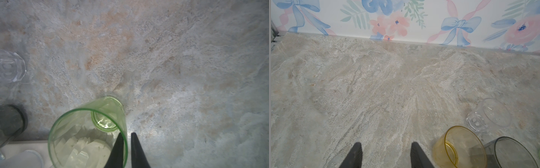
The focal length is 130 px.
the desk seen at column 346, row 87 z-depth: 33.5 centimetres
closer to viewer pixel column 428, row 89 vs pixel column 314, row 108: pixel column 314, row 108
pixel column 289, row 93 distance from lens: 28.8 centimetres
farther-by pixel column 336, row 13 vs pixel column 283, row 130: 14.7 centimetres
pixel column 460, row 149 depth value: 31.7 centimetres
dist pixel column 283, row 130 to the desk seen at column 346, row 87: 15.9 centimetres
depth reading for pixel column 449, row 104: 38.7 centimetres
